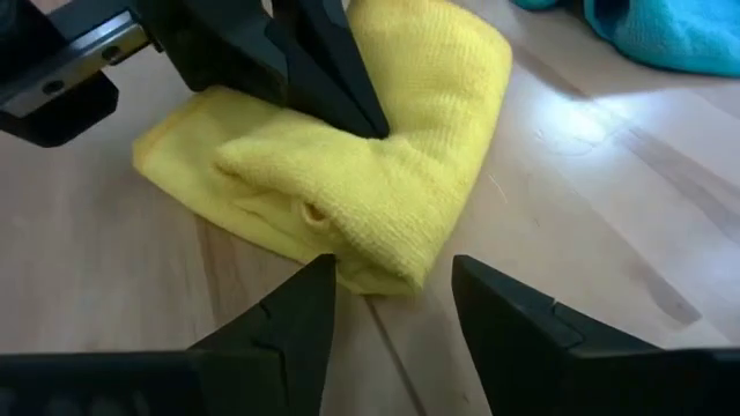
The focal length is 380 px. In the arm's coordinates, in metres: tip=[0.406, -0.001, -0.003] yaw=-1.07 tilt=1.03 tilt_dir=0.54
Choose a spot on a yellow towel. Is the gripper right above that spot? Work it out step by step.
Yellow towel: at (312, 190)
Where the gripper would land: (404, 270)
Offset right in the picture ≈ -0.024 m
Offset up in the picture ≈ 0.012 m
Picture right, in the arm's axes = (cos(yaw), sin(yaw)) = (cos(-1.07), sin(-1.07)) = (0.480, -0.877)
Picture up, in the arm's axes = (-sin(yaw), cos(yaw)) = (0.877, 0.480)
Move = offset right × picture right + offset up × picture up = -0.024 × (0.480, -0.877) + 0.012 × (0.877, 0.480) = (-0.001, 0.027) m
Goal = tip + move = (0.406, -0.001) + (-0.001, 0.027) = (0.405, 0.026) m
Length of the move = √((-0.001)² + 0.027²) = 0.027 m
Lined up (within 0.02 m)? 0.027 ≥ 0.02, so no
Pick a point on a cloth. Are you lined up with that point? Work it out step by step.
Cloth: at (676, 35)
Where the gripper would land: (404, 270)
Offset right in the picture ≈ 0.131 m
Offset up in the picture ≈ 0.115 m
Picture right, in the arm's axes = (cos(yaw), sin(yaw)) = (cos(-1.07), sin(-1.07)) = (0.480, -0.877)
Picture up, in the arm's axes = (-sin(yaw), cos(yaw)) = (0.877, 0.480)
Move = offset right × picture right + offset up × picture up = 0.131 × (0.480, -0.877) + 0.115 × (0.877, 0.480) = (0.164, -0.060) m
Goal = tip + move = (0.406, -0.001) + (0.164, -0.060) = (0.570, -0.061) m
Length of the move = √(0.164² + (-0.060)²) = 0.175 m
Lined up (within 0.02 m)? 0.175 ≥ 0.02, so no
